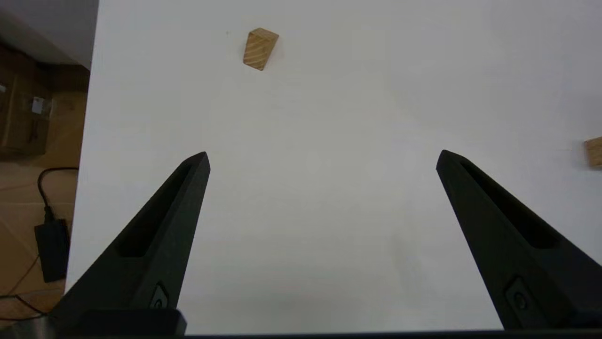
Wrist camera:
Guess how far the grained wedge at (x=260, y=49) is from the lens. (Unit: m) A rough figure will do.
0.33

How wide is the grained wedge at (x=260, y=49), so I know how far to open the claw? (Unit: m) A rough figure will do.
0.03

